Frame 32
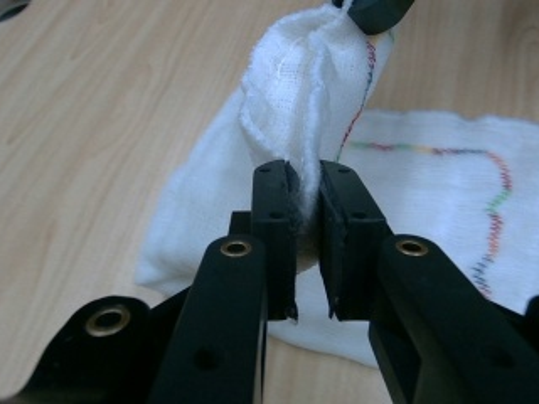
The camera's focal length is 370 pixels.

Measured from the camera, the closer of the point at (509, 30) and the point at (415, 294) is the point at (415, 294).
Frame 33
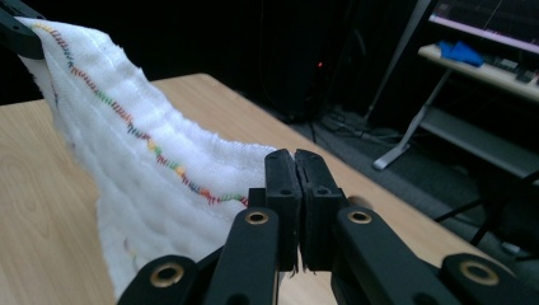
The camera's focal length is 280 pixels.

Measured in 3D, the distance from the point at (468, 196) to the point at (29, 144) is 215 cm.
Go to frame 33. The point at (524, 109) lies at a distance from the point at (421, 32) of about 75 cm.
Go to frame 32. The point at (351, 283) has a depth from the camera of 8 cm.
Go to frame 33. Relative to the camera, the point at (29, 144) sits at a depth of 43 cm.
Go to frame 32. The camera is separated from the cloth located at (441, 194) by 18 cm.
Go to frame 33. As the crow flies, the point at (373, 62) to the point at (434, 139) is 72 cm.
